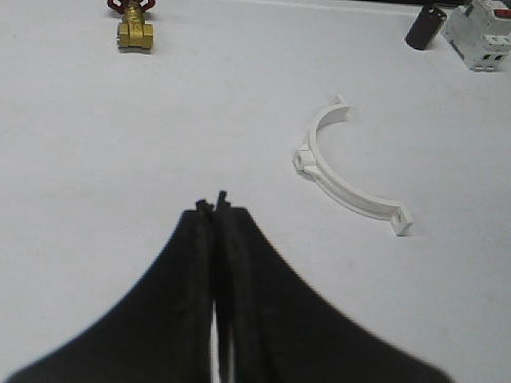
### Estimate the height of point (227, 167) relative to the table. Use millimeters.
0

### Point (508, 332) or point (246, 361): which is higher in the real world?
point (246, 361)

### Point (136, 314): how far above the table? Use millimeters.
254

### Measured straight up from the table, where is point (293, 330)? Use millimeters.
262

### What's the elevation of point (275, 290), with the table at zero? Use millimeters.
254

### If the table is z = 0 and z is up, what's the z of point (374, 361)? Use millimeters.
269

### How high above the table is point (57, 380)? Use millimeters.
266

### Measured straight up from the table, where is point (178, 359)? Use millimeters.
265

